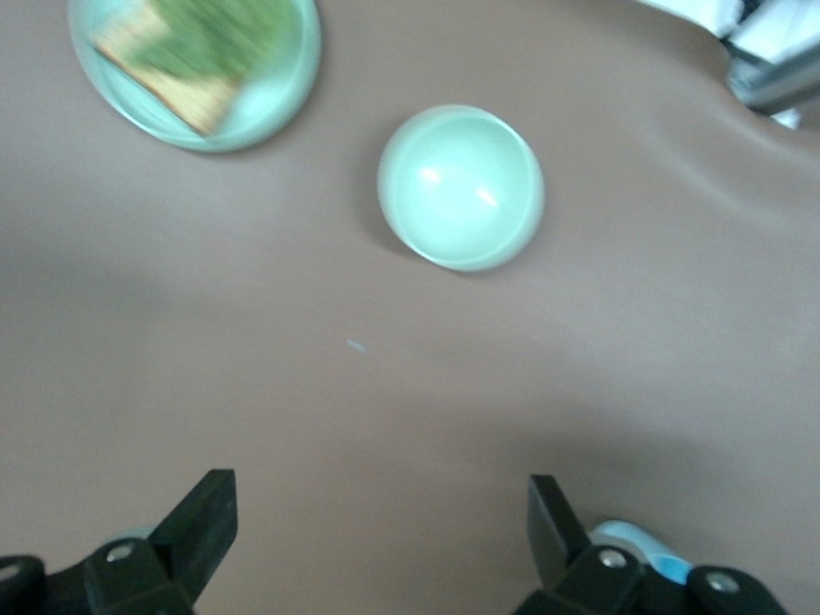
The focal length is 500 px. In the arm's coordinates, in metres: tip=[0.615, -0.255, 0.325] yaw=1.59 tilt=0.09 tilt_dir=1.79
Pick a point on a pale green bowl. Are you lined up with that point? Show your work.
Pale green bowl: at (460, 187)
Spot straight below the gripper: (376, 353)
Offset right in the image ≈ 0.084 m
Offset up in the image ≈ 0.158 m
Image right, in the arm's axes = (cos(yaw), sin(yaw)) = (cos(1.59), sin(1.59)) = (-0.019, 1.000)
Image up, in the arm's axes = (-sin(yaw), cos(yaw)) = (-1.000, -0.019)
Move = offset right × image right + offset up × image up = 0.084 × (-0.019, 1.000) + 0.158 × (-1.000, -0.019) = (-0.160, 0.081) m
Goal = tip + move = (0.615, -0.255) + (-0.160, 0.081) = (0.455, -0.174) m
Length of the move = √((-0.160)² + 0.081²) = 0.179 m
Lined up (within 0.02 m)? 0.179 ≥ 0.02, so no
